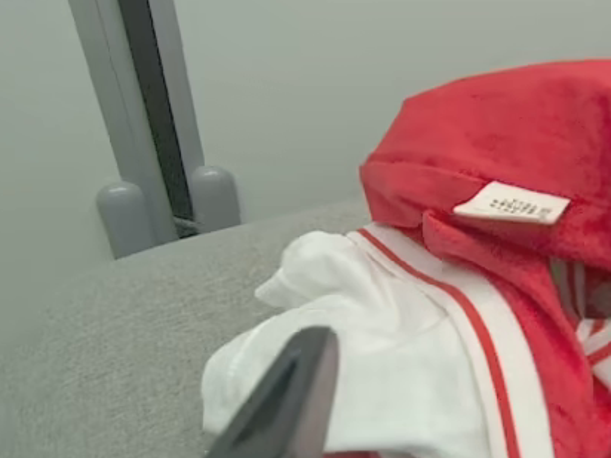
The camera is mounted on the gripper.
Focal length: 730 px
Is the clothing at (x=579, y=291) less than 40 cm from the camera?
Yes
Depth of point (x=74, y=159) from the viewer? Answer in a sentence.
Relative to the camera, point (x=74, y=159) sits at a depth of 67.3 cm.
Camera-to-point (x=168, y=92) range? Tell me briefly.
The depth at point (x=168, y=92) is 66.5 cm.
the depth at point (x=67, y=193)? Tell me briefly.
The depth at point (x=67, y=193) is 68.8 cm.
